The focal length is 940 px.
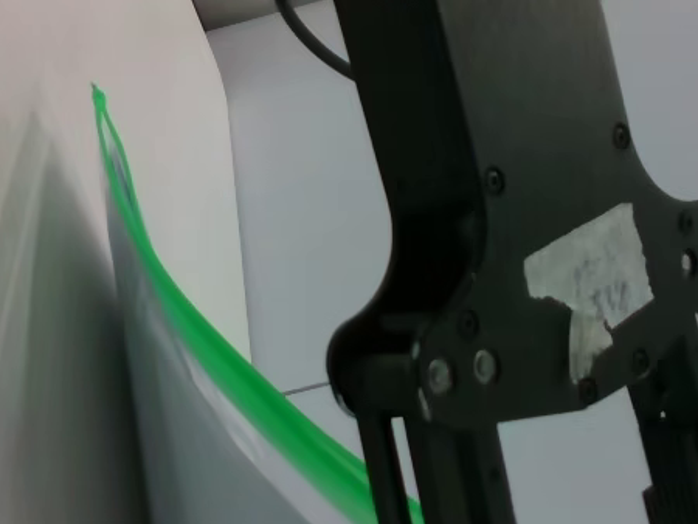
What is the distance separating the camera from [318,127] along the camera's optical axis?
68.9cm

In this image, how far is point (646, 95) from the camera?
0.634 metres

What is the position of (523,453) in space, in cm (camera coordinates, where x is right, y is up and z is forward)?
(9.5, -10.4, 50.6)

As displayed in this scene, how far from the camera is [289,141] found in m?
0.689

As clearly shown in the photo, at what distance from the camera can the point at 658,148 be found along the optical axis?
1.990 ft

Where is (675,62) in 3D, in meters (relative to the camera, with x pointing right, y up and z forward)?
(0.224, 0.137, 0.646)

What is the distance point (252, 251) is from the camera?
0.637m

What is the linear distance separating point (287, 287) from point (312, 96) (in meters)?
0.172

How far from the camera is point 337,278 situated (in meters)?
0.607

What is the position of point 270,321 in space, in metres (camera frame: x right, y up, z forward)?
(-0.050, -0.038, 0.598)

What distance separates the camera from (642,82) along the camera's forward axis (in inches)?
25.25

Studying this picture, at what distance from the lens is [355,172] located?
65.5cm

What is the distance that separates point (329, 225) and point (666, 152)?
224 mm

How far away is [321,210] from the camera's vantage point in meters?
0.644

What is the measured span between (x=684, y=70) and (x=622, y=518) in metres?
0.323
